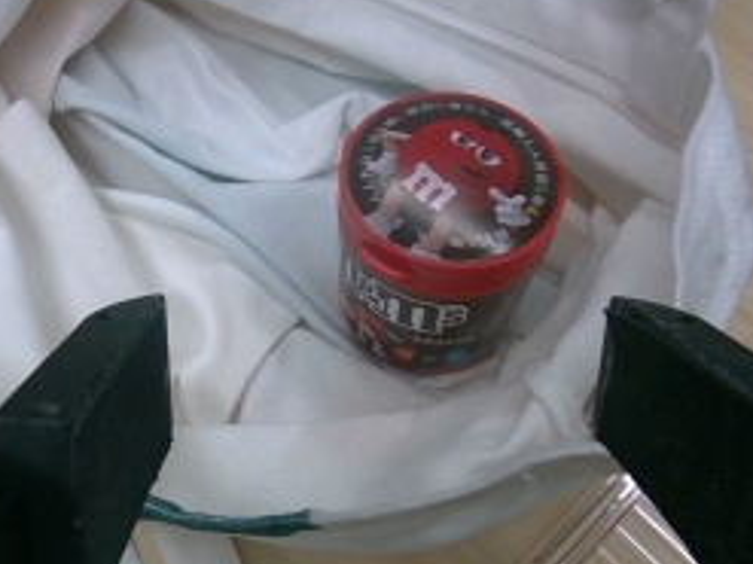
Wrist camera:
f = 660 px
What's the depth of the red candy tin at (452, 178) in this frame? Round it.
7in.
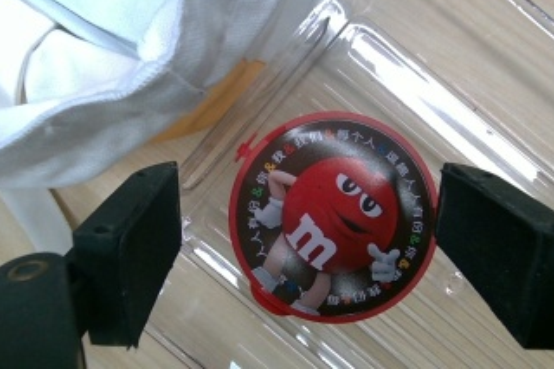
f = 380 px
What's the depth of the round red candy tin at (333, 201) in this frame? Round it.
4in.
